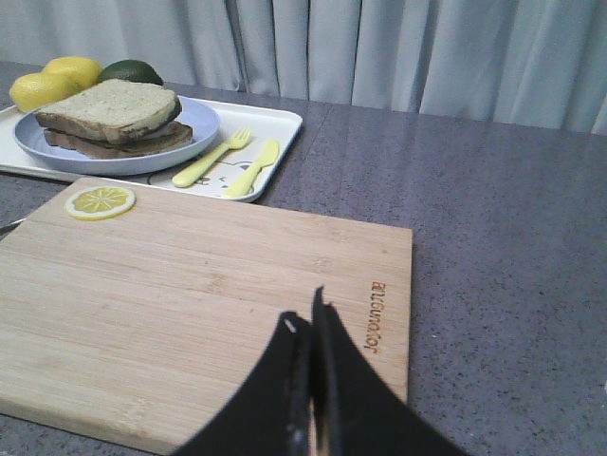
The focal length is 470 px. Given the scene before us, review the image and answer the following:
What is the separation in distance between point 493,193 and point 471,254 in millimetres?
136

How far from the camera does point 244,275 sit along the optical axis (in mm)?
356

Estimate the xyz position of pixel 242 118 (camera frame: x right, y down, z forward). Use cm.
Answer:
(-8.4, -14.2, 67.2)

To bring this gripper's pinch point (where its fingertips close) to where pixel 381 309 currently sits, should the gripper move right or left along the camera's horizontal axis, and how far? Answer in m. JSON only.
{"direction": "right", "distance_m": 0.055}

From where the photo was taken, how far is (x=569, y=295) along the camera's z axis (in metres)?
0.384

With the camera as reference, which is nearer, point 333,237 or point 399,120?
point 333,237

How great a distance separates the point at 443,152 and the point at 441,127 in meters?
0.091

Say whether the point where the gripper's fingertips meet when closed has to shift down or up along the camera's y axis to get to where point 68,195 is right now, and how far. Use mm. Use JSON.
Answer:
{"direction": "up", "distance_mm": 52}

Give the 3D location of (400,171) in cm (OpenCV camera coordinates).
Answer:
(12.1, -5.5, 56.5)

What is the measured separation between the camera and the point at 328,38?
720mm

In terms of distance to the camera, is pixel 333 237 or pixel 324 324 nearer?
pixel 324 324

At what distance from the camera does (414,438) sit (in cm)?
6.4

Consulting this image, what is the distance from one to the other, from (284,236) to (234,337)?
0.121m

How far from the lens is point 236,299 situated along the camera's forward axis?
33.3cm

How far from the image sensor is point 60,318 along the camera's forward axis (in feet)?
1.019

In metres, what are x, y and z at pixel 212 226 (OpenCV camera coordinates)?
(-0.077, 0.008, 0.410)

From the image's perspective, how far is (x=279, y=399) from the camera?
0.247 feet

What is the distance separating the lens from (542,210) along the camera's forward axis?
1.655 ft

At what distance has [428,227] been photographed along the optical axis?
461mm

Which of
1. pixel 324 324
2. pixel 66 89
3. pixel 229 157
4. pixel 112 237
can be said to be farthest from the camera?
pixel 66 89

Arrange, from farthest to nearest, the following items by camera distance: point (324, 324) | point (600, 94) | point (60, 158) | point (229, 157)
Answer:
point (600, 94), point (229, 157), point (60, 158), point (324, 324)

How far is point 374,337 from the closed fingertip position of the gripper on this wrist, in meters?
0.204

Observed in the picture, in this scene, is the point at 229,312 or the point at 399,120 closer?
the point at 229,312

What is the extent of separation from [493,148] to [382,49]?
0.733 ft

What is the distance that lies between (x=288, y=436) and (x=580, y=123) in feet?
2.598

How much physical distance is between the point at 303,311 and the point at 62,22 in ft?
2.414

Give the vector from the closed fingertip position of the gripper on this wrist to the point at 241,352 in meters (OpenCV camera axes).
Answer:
(-0.040, 0.053, 0.177)
